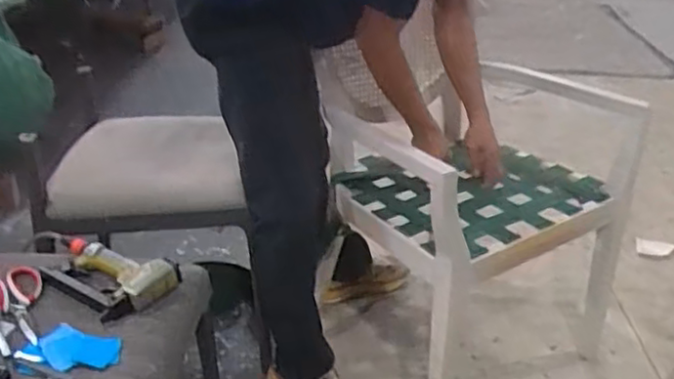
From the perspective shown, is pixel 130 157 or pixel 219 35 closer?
pixel 219 35

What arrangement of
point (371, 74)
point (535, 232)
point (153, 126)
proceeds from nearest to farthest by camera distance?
1. point (535, 232)
2. point (371, 74)
3. point (153, 126)

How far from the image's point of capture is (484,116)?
160.6cm

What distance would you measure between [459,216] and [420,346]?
1.495 ft

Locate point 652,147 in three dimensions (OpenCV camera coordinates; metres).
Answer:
(1.175, -0.158, 2.608)

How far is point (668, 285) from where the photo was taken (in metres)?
2.117

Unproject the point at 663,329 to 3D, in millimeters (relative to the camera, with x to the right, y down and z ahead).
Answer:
(842, 361, 1807)

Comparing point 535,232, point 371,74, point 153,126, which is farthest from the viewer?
point 153,126

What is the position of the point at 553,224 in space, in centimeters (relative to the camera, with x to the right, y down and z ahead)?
(42.5, 6.8, 137.7)

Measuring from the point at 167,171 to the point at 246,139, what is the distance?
0.274 metres

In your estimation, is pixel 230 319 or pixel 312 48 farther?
pixel 230 319

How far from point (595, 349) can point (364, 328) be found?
0.560 metres

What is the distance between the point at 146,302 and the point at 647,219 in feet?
5.544

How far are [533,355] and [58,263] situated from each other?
112.4 centimetres

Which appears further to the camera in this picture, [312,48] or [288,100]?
[288,100]

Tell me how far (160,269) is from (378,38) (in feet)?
2.089

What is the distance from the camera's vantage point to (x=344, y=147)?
5.097ft

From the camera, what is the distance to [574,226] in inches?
54.58

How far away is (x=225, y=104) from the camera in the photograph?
1664 millimetres

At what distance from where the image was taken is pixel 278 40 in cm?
143.3

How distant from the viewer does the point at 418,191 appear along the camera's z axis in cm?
150.4

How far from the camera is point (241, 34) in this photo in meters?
1.393

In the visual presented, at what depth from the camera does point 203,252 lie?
6.774ft
